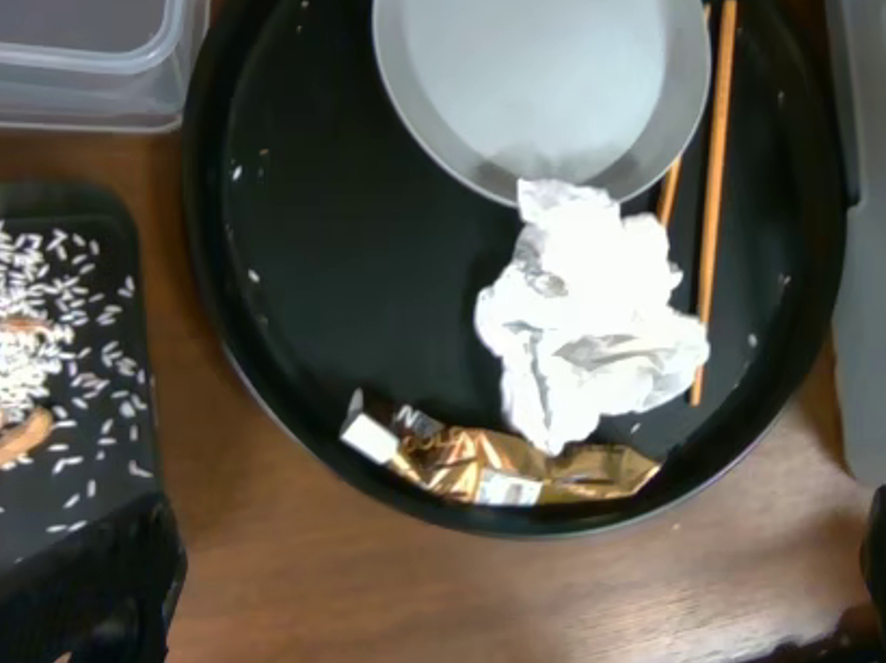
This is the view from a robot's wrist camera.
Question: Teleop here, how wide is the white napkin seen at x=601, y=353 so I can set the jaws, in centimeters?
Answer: It measures about 10.4 centimeters.

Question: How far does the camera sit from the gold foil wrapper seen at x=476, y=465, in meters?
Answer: Somewhere near 0.344 meters.

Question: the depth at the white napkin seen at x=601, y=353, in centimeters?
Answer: It's about 36.4 centimeters away.

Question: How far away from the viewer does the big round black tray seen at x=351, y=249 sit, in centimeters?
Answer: It's 35.3 centimeters away.

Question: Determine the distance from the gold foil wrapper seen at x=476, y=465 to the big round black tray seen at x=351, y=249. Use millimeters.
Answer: The distance is about 124 millimeters.

